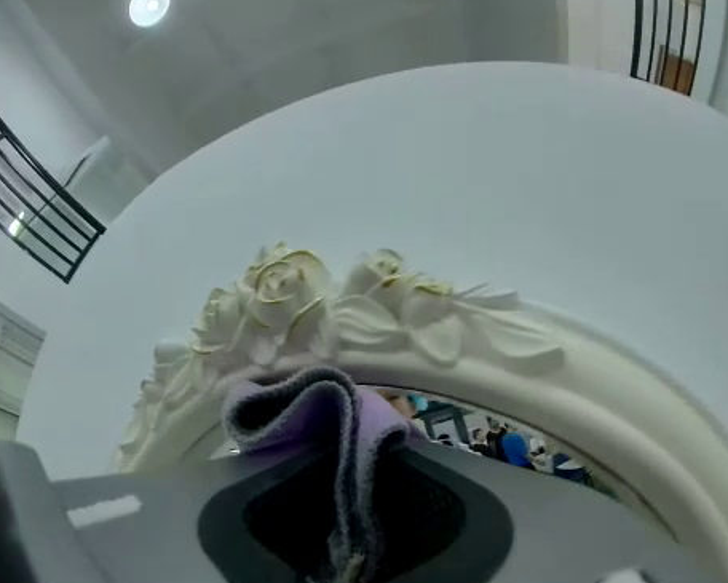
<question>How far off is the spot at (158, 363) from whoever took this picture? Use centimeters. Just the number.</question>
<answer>14</answer>
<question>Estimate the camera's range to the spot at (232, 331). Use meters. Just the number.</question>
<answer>0.14</answer>
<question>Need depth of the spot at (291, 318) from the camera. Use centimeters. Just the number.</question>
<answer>13</answer>
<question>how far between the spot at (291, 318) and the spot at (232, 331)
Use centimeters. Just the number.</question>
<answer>4</answer>
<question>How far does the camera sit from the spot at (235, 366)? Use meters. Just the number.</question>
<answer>0.13</answer>
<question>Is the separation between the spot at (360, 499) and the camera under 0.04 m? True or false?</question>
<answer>false</answer>
